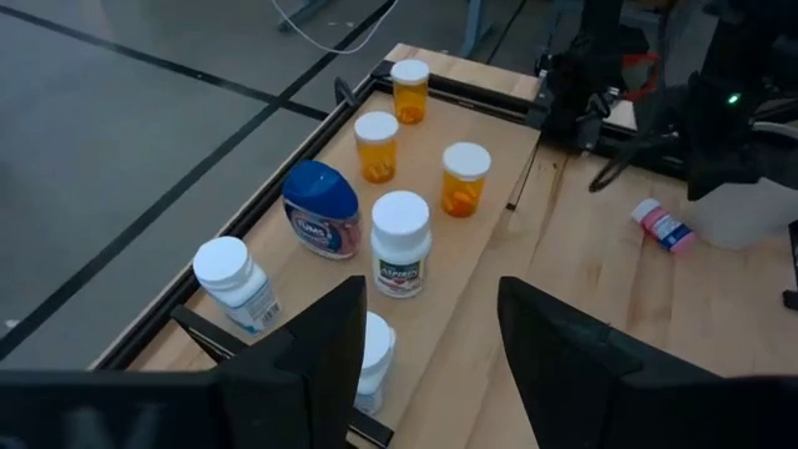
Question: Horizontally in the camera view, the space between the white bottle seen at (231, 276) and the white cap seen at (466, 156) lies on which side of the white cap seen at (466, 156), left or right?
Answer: left

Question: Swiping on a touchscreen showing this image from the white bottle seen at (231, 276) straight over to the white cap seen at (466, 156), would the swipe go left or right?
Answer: right

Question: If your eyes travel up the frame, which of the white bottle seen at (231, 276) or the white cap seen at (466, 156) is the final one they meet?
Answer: the white cap

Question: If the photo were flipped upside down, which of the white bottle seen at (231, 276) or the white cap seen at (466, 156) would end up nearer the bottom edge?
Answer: the white cap

